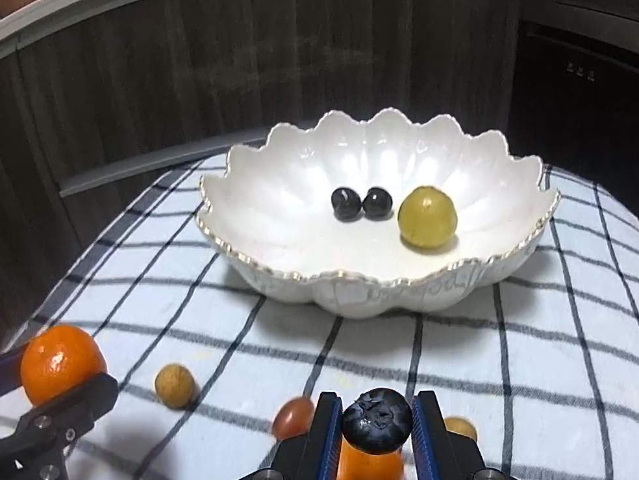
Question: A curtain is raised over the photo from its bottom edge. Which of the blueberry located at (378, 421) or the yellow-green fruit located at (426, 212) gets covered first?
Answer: The blueberry

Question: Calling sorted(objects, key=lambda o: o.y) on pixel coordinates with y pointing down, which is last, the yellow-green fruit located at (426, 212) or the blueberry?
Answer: The blueberry

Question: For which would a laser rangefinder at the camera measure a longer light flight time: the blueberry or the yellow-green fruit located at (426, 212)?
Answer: The yellow-green fruit

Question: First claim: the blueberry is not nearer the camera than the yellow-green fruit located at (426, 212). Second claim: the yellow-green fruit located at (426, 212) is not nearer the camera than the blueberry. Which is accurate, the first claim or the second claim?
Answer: The second claim

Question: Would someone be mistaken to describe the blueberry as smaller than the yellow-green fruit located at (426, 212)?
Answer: No

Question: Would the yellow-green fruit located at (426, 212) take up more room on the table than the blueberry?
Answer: Yes

